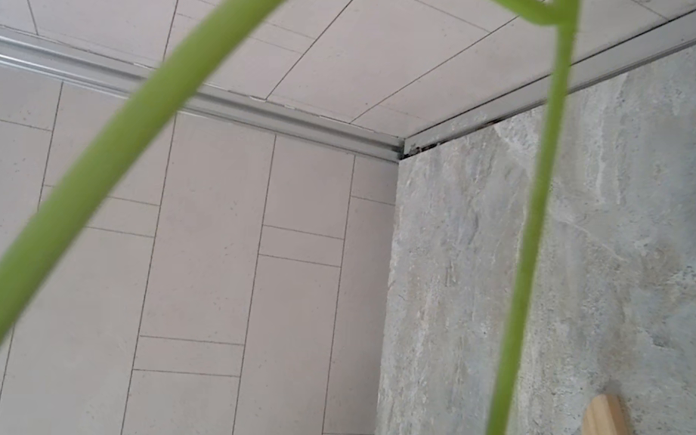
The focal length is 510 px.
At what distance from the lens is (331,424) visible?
70.7 centimetres

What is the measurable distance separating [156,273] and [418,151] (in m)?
0.373

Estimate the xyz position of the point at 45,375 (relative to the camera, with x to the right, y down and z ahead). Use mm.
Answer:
(-345, 167, 581)

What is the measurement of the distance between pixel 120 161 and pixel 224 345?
0.619 metres

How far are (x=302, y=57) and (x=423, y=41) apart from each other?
0.136 meters

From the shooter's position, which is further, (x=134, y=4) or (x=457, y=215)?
(x=457, y=215)

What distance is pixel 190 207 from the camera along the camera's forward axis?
0.651 metres

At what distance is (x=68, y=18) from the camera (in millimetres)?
513

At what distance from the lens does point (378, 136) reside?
0.742 m

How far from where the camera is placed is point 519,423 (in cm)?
45.1

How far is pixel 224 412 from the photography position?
2.148ft

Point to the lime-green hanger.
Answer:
(125, 157)

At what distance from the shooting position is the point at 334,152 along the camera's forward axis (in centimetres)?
73.3

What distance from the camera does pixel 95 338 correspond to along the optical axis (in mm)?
602

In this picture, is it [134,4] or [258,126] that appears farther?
[258,126]

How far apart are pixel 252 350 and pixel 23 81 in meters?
0.410

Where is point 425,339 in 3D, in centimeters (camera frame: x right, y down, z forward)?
(8.9, 13.2, 59.9)

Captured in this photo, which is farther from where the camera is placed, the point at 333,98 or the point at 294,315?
the point at 294,315
